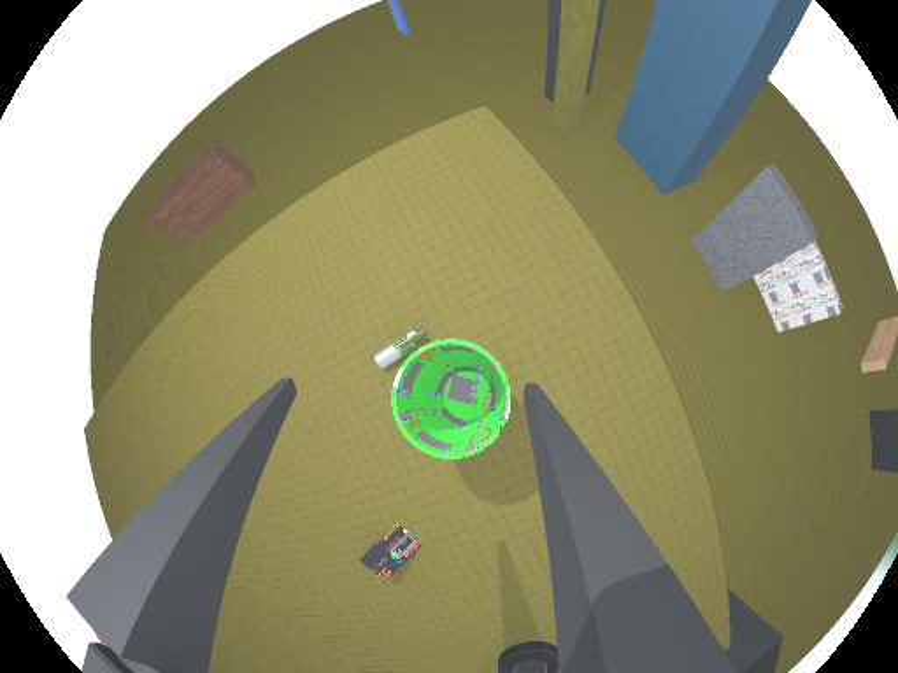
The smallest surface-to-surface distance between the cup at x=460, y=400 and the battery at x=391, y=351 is 4.2 centimeters.
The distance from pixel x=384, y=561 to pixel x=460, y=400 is 22.3 centimeters.
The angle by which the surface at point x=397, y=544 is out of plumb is 65°.
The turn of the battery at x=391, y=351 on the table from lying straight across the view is 31°.
